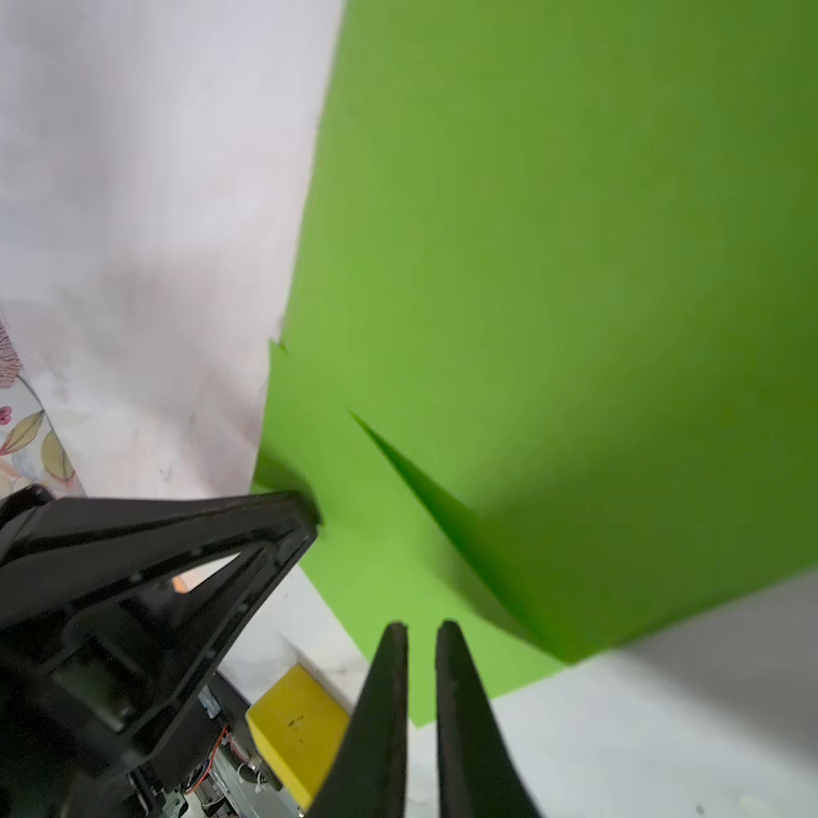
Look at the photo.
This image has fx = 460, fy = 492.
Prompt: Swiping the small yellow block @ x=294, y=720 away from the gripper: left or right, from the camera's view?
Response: left

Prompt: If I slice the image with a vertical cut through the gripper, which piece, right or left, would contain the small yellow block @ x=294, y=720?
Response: left

